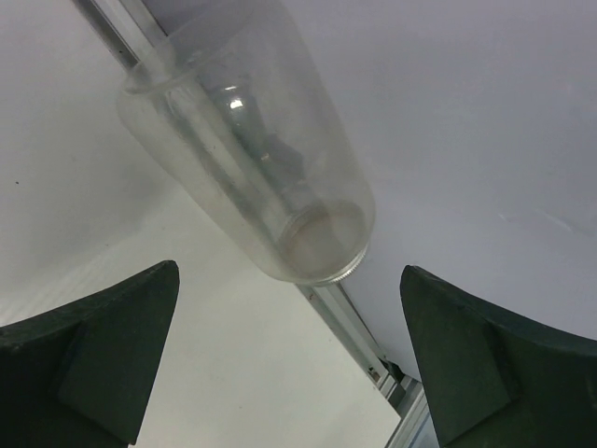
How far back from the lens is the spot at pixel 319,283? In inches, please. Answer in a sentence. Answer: From the lens, the spot at pixel 319,283 is about 7.3 inches away.
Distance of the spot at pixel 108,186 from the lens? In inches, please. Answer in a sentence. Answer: Seen from the camera, the spot at pixel 108,186 lies at a depth of 6.0 inches.
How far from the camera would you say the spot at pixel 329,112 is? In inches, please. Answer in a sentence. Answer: The distance from the camera to the spot at pixel 329,112 comes out to 6.3 inches.
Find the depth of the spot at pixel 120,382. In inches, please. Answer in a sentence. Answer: The camera sees the spot at pixel 120,382 at a depth of 4.0 inches.
